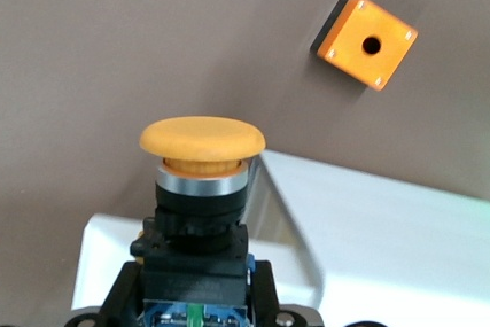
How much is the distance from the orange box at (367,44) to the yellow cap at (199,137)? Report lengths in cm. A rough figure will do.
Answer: 39
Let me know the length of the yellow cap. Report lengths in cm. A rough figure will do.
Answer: 4
